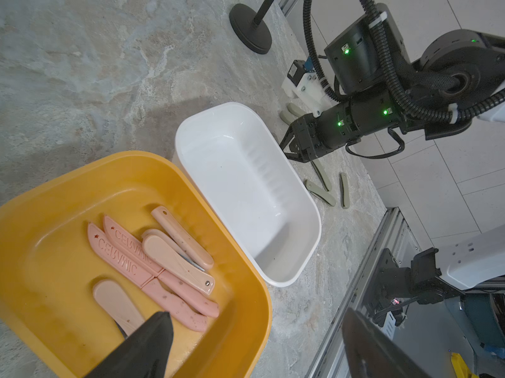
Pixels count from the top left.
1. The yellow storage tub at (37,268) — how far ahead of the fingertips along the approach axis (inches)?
3.1 in
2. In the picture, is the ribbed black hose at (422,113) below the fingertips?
No
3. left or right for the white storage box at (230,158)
Left
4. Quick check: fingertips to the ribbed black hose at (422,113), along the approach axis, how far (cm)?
17.8 cm
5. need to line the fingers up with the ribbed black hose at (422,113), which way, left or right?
Right
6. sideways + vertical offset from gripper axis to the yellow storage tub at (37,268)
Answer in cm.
Left: 20.1 cm, down: 5.2 cm
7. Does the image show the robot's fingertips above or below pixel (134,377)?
Above
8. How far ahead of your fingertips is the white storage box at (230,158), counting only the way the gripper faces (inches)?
11.0 in
